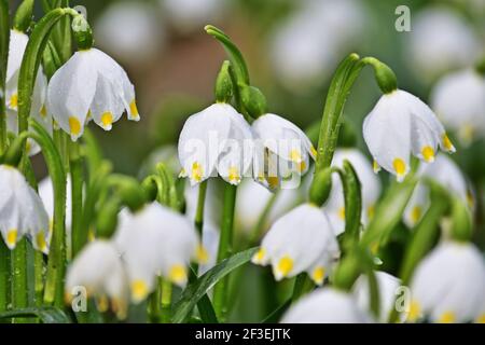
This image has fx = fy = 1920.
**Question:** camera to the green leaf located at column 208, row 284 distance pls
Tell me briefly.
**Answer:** Close to 55.1 cm.

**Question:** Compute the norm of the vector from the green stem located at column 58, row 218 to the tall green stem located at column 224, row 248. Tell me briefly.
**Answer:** ~6.1 cm

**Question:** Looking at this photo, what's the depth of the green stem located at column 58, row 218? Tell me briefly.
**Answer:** 55.4 cm.

